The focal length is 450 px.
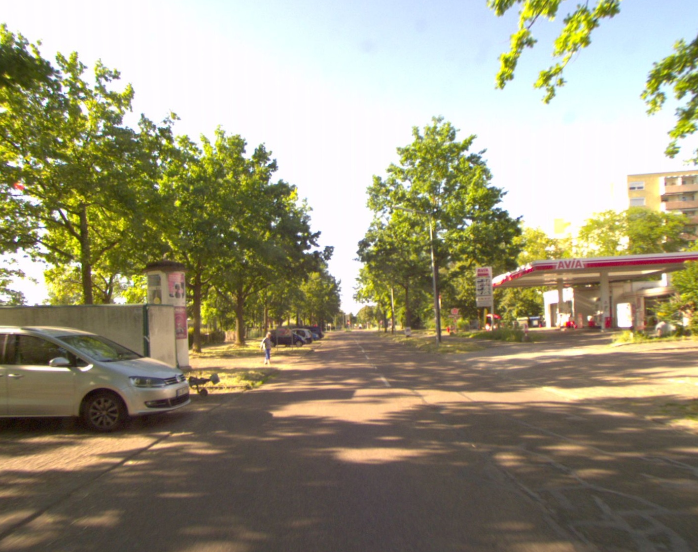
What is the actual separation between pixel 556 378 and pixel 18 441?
12723mm

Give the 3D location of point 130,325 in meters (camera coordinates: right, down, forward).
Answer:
(-4.85, 1.12, 9.78)

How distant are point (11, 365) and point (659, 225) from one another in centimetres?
8271

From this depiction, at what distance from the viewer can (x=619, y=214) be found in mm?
70850

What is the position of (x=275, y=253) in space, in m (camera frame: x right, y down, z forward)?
(-4.45, -1.26, 27.09)

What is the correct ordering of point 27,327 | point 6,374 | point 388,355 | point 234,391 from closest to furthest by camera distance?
1. point 6,374
2. point 27,327
3. point 234,391
4. point 388,355

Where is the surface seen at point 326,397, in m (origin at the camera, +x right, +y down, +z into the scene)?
(-0.56, 2.93, 10.50)

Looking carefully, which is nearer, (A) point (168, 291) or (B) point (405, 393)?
(B) point (405, 393)

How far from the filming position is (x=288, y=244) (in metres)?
32.3

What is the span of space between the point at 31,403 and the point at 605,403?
10331 mm

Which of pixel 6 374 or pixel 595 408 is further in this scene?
pixel 595 408

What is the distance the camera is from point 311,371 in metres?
17.2

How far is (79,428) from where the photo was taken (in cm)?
771

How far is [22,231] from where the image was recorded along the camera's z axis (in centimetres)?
1544

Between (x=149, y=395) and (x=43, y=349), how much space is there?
5.87ft

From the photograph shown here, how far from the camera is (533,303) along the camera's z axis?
62.9 m

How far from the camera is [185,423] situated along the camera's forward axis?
7.96m

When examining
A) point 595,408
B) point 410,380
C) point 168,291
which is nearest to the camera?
point 595,408

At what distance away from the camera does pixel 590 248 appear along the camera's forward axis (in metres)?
72.6

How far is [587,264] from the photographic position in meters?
31.6

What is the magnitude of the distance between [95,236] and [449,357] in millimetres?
16688

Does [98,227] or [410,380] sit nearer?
[410,380]

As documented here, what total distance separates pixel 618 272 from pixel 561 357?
23768mm
